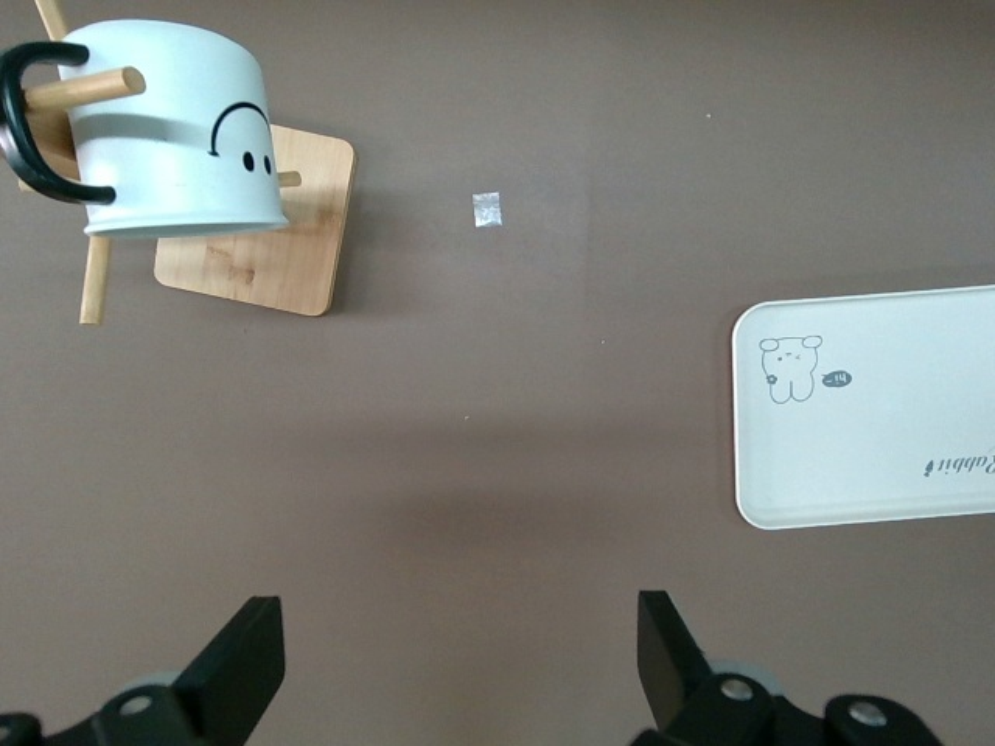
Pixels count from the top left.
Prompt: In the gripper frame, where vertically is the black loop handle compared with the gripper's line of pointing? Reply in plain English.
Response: The up/down move of the end effector in its own frame that lines it up with the black loop handle is 19.3 cm up.

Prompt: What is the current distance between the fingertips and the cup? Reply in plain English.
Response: The distance separating the cup from the fingertips is 23.7 cm.

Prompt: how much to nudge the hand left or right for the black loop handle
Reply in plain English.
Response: To be in line with the black loop handle, the fingertips should slide 17.1 cm left.

